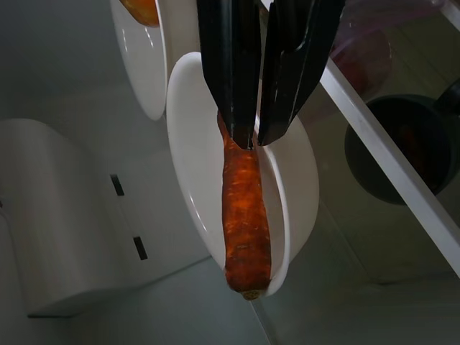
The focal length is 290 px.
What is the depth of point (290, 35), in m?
0.063
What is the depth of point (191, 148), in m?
0.251
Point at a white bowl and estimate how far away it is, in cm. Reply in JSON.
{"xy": [187, 144], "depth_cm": 24.9}
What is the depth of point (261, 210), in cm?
13.4
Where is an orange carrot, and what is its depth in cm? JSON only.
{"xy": [244, 216], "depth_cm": 13.3}
